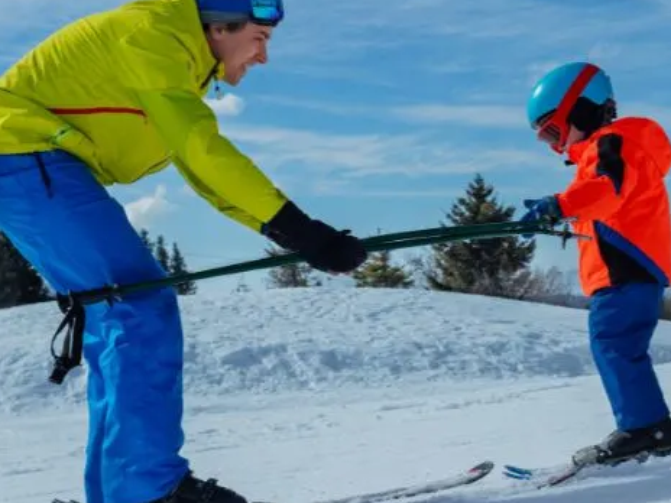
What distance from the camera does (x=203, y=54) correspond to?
155 inches

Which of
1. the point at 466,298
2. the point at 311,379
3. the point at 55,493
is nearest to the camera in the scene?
the point at 55,493

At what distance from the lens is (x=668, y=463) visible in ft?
13.7

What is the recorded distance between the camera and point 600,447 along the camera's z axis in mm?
4421

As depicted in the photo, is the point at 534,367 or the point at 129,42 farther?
the point at 534,367

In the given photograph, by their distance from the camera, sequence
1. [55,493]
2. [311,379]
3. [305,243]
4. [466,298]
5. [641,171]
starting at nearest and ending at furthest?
[305,243] → [641,171] → [55,493] → [311,379] → [466,298]

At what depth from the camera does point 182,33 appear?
385cm

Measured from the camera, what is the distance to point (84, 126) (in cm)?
391

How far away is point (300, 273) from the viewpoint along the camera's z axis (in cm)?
5076

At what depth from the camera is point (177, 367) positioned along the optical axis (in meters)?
3.81

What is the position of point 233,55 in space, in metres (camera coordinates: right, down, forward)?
(-0.37, -0.72, 4.05)

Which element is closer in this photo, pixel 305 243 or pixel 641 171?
pixel 305 243

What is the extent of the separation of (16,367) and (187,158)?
1003 cm

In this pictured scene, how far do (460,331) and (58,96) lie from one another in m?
10.8

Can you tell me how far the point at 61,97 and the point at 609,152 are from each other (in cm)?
211

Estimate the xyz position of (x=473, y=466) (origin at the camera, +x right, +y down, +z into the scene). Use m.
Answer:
(0.65, 1.01, 5.05)

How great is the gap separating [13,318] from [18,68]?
39.5ft

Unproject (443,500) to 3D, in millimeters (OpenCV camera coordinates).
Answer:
(403, 931, 4026)

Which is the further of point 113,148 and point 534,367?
point 534,367

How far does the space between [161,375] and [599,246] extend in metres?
1.92

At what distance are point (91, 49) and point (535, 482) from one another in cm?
230

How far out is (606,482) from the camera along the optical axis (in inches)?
155

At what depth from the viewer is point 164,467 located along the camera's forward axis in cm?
377
